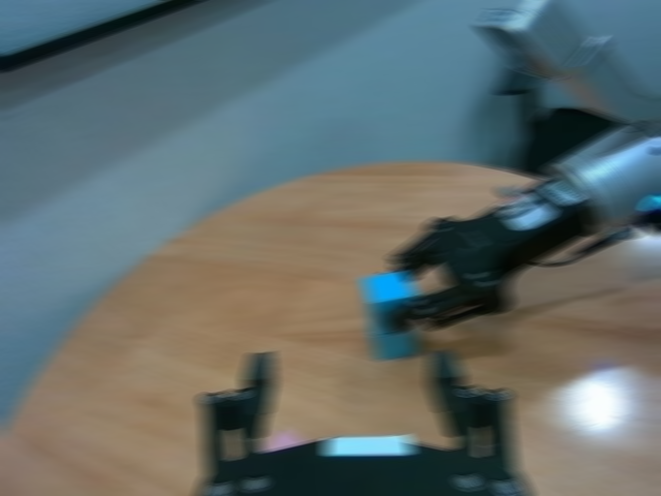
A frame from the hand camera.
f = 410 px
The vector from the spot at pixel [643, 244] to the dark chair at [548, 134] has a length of 92.4 centimetres.
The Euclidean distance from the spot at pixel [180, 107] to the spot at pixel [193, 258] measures 19.1 centimetres.
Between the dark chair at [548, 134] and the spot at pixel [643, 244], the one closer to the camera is the spot at pixel [643, 244].
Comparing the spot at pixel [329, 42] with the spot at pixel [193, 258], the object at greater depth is the spot at pixel [329, 42].
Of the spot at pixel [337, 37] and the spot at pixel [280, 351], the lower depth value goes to the spot at pixel [280, 351].
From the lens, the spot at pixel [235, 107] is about 56.5 centimetres away.
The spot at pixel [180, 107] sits 50.6 centimetres from the camera.
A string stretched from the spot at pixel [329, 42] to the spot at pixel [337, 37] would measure 2.3 centimetres.
